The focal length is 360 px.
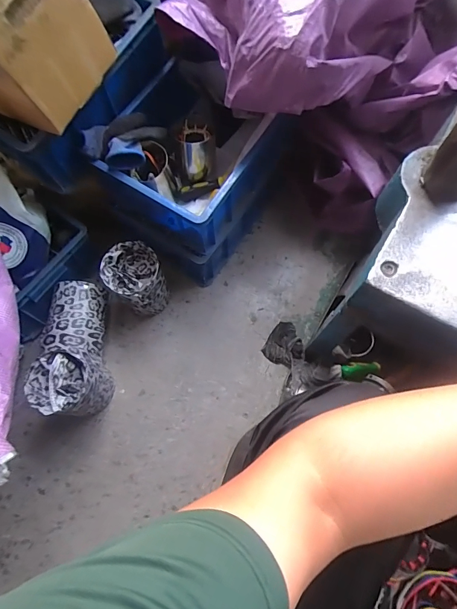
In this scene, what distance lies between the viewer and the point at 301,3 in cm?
53.4

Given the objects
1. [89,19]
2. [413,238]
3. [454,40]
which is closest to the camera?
[413,238]

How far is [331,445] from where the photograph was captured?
284 mm

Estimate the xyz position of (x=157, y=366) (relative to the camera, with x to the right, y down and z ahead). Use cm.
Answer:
(-16.9, 14.7, 86.1)

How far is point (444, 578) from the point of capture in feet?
2.017

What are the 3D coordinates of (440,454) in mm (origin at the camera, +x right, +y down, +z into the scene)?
(158, 112, 272)

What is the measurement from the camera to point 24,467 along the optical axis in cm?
80.3

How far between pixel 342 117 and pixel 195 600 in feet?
2.763

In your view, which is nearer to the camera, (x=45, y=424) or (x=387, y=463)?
(x=387, y=463)

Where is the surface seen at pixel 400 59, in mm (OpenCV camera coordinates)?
(358, -510, 761)

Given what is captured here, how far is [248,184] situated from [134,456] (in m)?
0.637

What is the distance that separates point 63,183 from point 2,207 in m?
0.120

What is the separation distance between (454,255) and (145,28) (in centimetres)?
67.3

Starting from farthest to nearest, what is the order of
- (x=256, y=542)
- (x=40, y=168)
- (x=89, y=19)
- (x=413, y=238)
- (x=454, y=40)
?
(x=454, y=40)
(x=40, y=168)
(x=89, y=19)
(x=413, y=238)
(x=256, y=542)

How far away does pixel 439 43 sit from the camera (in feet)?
2.750

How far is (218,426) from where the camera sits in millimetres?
813

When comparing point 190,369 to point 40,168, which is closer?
point 40,168

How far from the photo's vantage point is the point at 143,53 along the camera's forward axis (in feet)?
2.326

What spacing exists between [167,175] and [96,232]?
9.10 inches

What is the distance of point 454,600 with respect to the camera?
601mm

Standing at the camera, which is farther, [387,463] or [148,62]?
[148,62]

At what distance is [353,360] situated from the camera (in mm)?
796

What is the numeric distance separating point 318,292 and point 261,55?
1.727 ft
